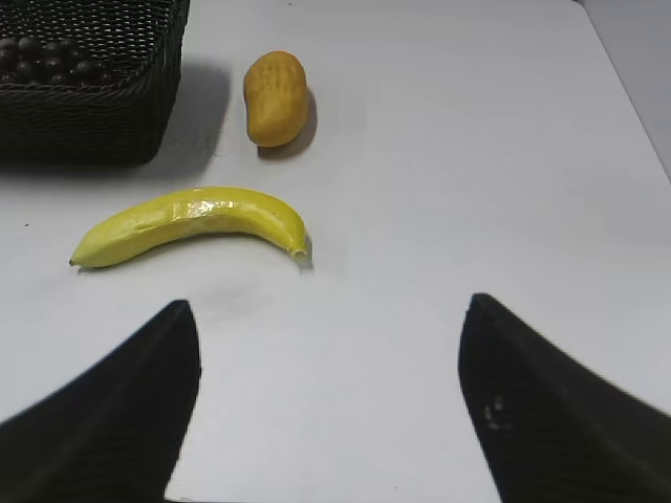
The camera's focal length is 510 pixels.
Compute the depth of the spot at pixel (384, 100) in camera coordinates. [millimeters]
527 mm.

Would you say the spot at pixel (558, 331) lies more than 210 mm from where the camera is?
Yes.

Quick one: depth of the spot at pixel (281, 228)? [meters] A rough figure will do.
0.39 m.

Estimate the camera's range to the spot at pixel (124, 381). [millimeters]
83 mm.

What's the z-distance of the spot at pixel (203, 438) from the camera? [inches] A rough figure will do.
13 in.

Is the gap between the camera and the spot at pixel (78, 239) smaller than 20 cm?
No.

